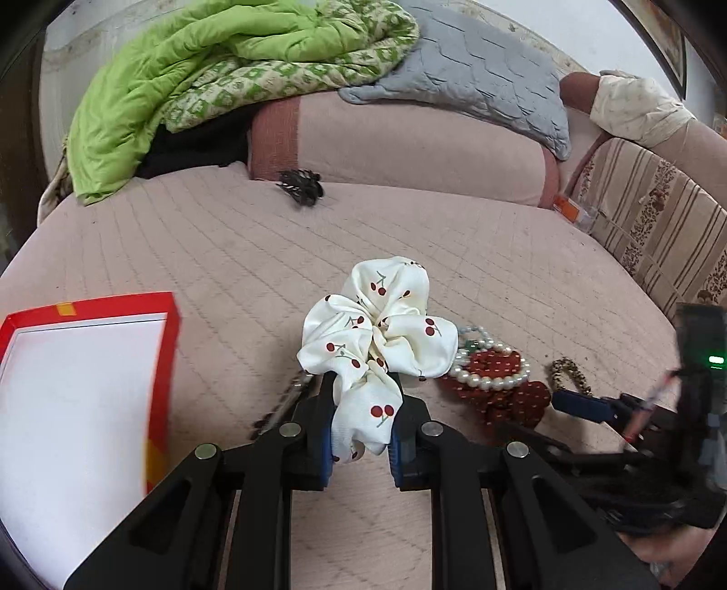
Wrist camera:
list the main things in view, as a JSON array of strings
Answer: ["white cherry-print scrunchie", "black gripper jaws", "dark red dotted scrunchie", "pearl-like beads", "black hair claw clip", "red-edged white board or tray", "green blanket", "grey quilted cover or pillow", "pink sofa", "striped cushion"]
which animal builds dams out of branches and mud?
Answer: the beaver
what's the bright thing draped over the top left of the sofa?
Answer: a lime green blanket or quilt
Identify the one closer to the camera: point [326, 255] or point [410, 227].
Answer: point [326, 255]
Find the depth of point [305, 424].
Answer: around 3.3 inches
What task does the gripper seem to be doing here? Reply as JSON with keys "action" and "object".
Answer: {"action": "holding up or moving a hair accessory", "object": "white scrunchie with cherry print"}
Find the depth of the white cherry-print fabric scrunchie @ [377, 336].
Answer: around 4.5 inches
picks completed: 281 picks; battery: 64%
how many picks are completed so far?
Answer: 281 picks have been completed so far.
